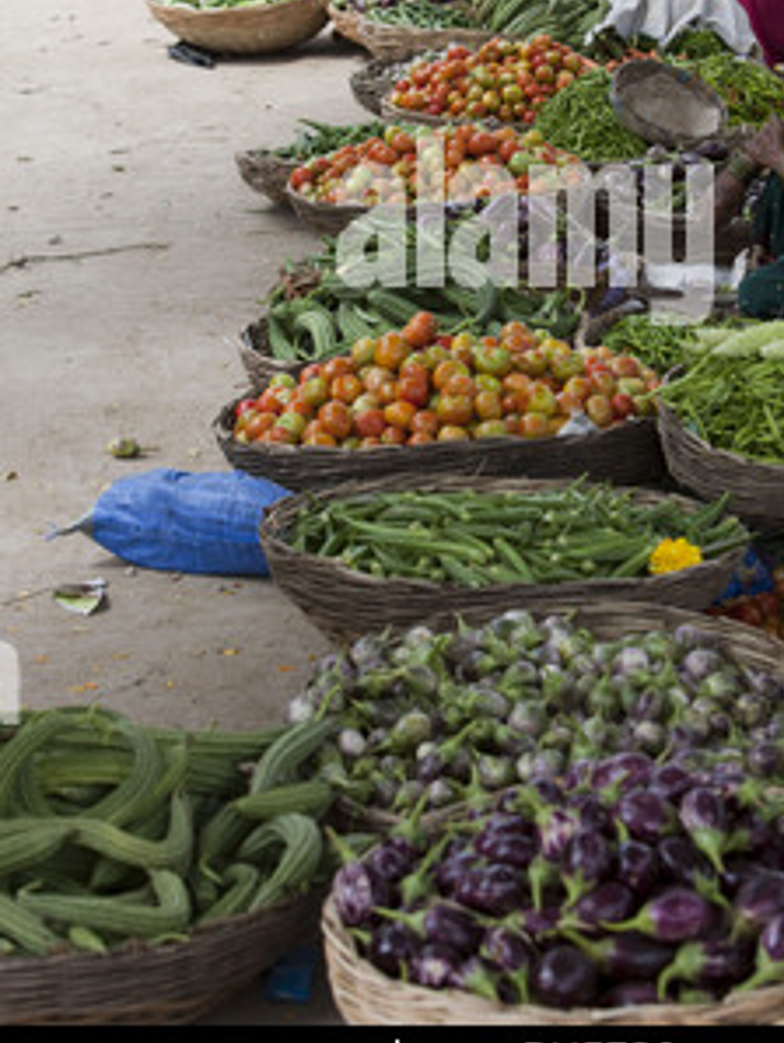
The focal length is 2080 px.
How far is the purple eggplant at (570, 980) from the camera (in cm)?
249.4
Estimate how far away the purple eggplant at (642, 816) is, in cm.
265.8
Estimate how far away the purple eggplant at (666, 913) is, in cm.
252.1
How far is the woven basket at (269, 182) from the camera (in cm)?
664.5
